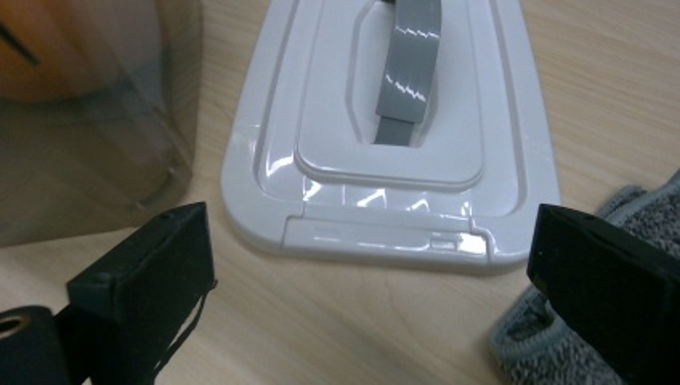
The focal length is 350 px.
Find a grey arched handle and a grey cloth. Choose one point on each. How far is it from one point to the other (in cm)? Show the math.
Grey arched handle: pixel (414, 44), depth ≈ 17.3 cm
Grey cloth: pixel (544, 355), depth ≈ 11.8 cm
Gap across the image ≈ 13.4 cm
Depth gap = 17.3 - 11.8 = 5.5 cm
Distance = √(gap across the image² + depth gap²) = √(13.4² + 5.5²) = 14.5 cm
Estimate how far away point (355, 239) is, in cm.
16.0
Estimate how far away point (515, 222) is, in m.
0.161
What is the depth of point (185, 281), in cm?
7.4
